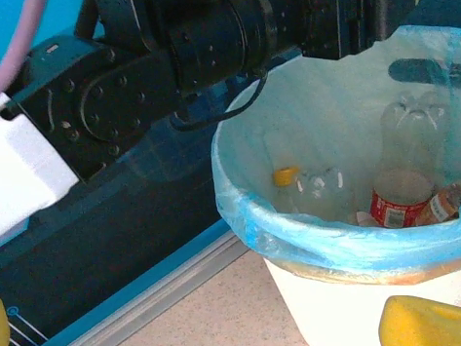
Operator: Compared with the red-labelled bottle located at (400, 202), which side edge of the frame is the yellow cap located at (285, 176) farther from, right or left?
(a) left
(b) right
Robot: (b)
Operator: Which edge of the red-labelled bottle located at (400, 202), left or right as the camera sees it, should a person grab to hold it at the end nearest the gripper?
(a) right
(b) left
Robot: (b)
